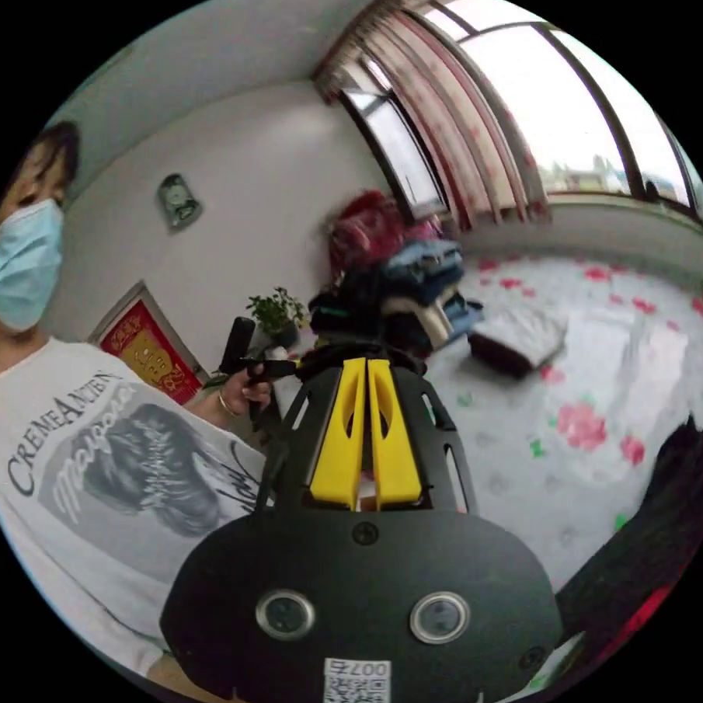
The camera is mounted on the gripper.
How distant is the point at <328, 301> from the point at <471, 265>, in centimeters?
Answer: About 124.0 cm apart.
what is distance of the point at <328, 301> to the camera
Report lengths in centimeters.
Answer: It's 101.8 cm away.
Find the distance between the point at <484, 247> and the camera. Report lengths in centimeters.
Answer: Roughly 159.6 cm from the viewpoint.
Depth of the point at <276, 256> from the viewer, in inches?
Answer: It's 71.2 in away.
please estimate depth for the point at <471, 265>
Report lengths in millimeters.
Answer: The point at <471, 265> sits about 1510 mm away.
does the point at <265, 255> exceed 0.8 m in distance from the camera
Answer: Yes.
